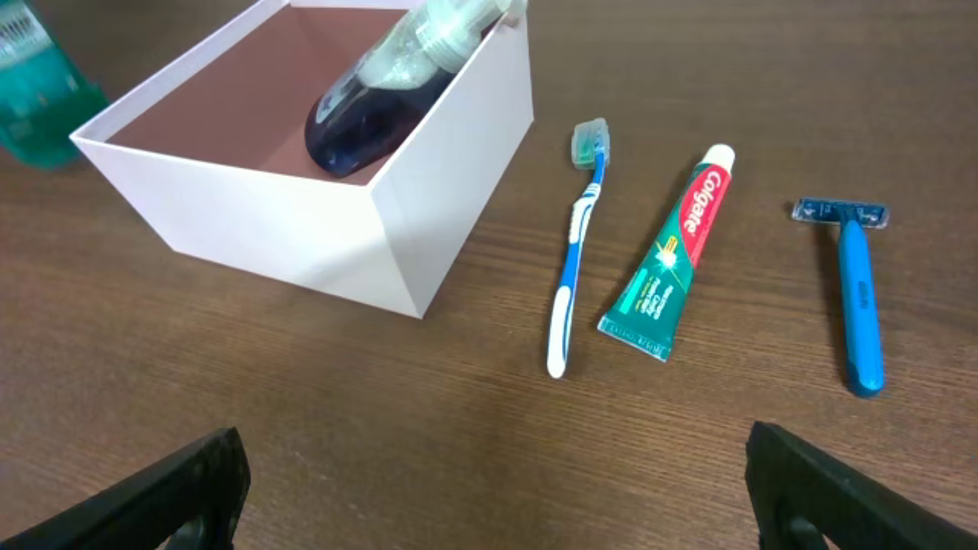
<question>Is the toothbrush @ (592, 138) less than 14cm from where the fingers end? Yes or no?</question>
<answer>No</answer>
